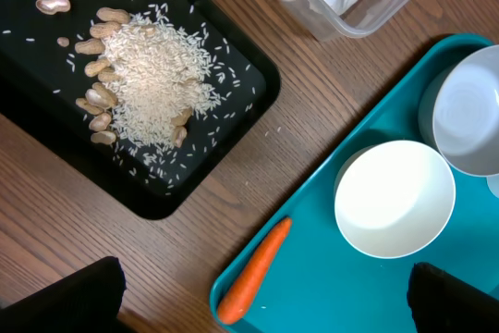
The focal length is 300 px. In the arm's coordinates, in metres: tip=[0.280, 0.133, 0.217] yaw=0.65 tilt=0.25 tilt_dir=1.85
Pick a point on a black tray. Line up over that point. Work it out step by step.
Black tray: pixel (20, 68)
Spot straight below the gripper: (246, 151)
Offset right in the picture: about -0.208 m
Offset up in the picture: about 0.079 m
Picture right, in the arm's axes = (cos(yaw), sin(yaw)) = (cos(0.65), sin(0.65)) = (0.796, 0.605)
Picture up, in the arm's axes = (-sin(yaw), cos(yaw)) = (-0.605, 0.796)
Move = offset right * picture right + offset up * picture up = -0.208 * (0.796, 0.605) + 0.079 * (-0.605, 0.796) = (-0.213, -0.063) m
New position = tip + move = (0.280, 0.133) + (-0.213, -0.063) = (0.067, 0.070) m
Distance to move = sqrt((-0.213)^2 + (-0.063)^2) = 0.222 m
Lined up already (within 0.02 m)? 0.222 >= 0.02, so no
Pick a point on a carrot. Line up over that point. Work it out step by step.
Carrot: pixel (234, 305)
Spot straight below the gripper: (246, 151)
Offset right in the picture: about -0.014 m
Offset up in the picture: about -0.162 m
Picture right, in the arm's axes = (cos(yaw), sin(yaw)) = (cos(0.65), sin(0.65)) = (0.796, 0.605)
Picture up, in the arm's axes = (-sin(yaw), cos(yaw)) = (-0.605, 0.796)
Move = offset right * picture right + offset up * picture up = -0.014 * (0.796, 0.605) + (-0.162) * (-0.605, 0.796) = (0.087, -0.137) m
New position = tip + move = (0.280, 0.133) + (0.087, -0.137) = (0.367, -0.004) m
Distance to move = sqrt(0.087^2 + (-0.137)^2) = 0.162 m
Lined up already (within 0.02 m)? 0.162 >= 0.02, so no
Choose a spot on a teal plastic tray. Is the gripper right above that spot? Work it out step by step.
Teal plastic tray: pixel (333, 290)
Spot straight below the gripper: (246, 151)
Offset right in the picture: about 0.104 m
Offset up in the picture: about -0.168 m
Picture right, in the arm's axes = (cos(yaw), sin(yaw)) = (cos(0.65), sin(0.65)) = (0.796, 0.605)
Picture up, in the arm's axes = (-sin(yaw), cos(yaw)) = (-0.605, 0.796)
Move = offset right * picture right + offset up * picture up = 0.104 * (0.796, 0.605) + (-0.168) * (-0.605, 0.796) = (0.184, -0.071) m
New position = tip + move = (0.280, 0.133) + (0.184, -0.071) = (0.464, 0.062) m
Distance to move = sqrt(0.184^2 + (-0.071)^2) = 0.197 m
Lined up (within 0.02 m)? 0.197 >= 0.02, so no
